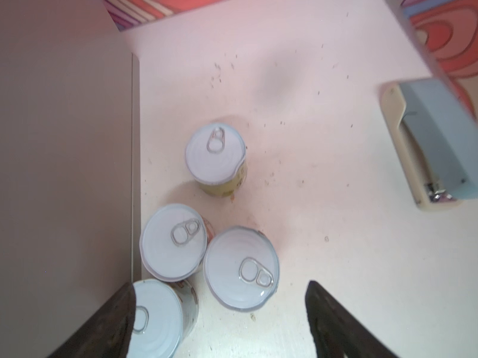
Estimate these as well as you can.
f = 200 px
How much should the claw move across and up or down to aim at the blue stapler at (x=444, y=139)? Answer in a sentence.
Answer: Depth aside, aligning with the blue stapler at (x=444, y=139) needs a move of 23.6 cm to the right and 2.8 cm up.
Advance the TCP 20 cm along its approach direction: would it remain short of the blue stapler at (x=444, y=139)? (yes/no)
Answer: no
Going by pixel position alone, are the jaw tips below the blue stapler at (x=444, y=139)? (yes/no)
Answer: Yes.
